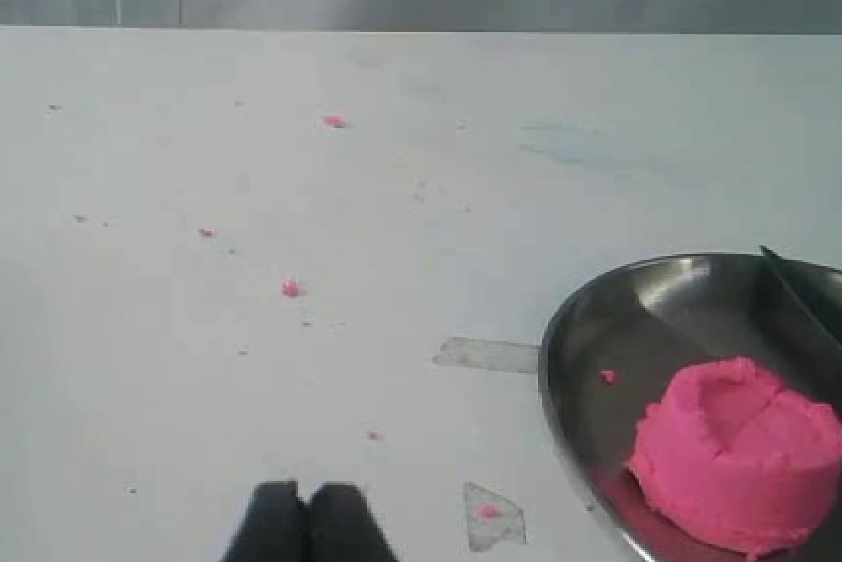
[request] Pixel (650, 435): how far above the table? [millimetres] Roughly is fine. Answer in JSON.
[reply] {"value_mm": 17}
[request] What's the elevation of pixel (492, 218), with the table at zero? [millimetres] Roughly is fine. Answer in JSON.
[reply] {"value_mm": 0}
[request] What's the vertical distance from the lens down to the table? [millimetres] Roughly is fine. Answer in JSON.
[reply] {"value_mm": 251}
